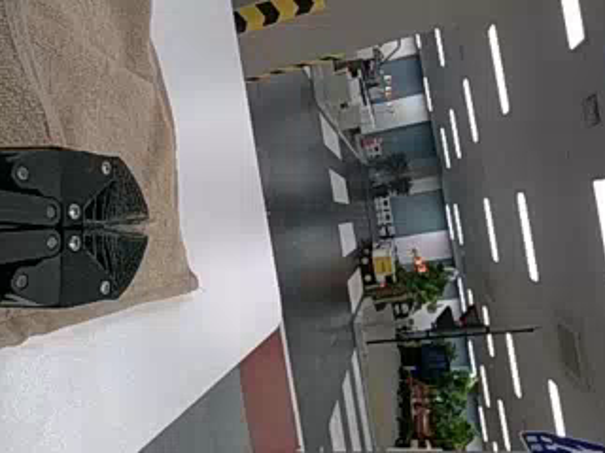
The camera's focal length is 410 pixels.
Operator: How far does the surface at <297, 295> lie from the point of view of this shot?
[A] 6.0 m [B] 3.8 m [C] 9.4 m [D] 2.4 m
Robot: B
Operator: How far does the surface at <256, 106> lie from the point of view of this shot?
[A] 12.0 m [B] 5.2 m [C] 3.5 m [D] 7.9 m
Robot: C
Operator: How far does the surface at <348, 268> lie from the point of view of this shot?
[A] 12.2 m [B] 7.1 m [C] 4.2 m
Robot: B
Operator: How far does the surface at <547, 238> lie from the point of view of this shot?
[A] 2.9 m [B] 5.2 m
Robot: B
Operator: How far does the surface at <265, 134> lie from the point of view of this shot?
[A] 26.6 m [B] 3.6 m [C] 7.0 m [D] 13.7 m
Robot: B
